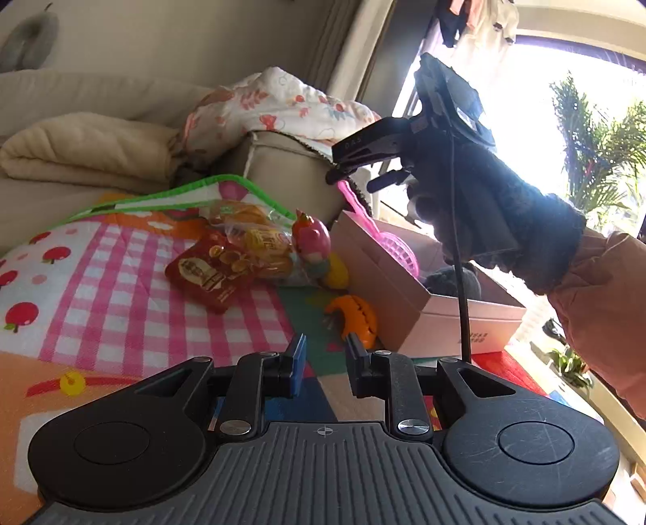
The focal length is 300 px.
The camera is separated from point <483, 206> by 205 mm.
In camera coordinates, point <312, 257> has a depth of 281 mm.
The camera is separated from the box @ <428, 319> by 233 mm.
The distance from the camera to point <218, 122> is 463 mm.
Between point <412, 62> and point <455, 221>, the one more in the foreground is point <455, 221>.
From the lens, point <519, 425> is about 54 mm away.
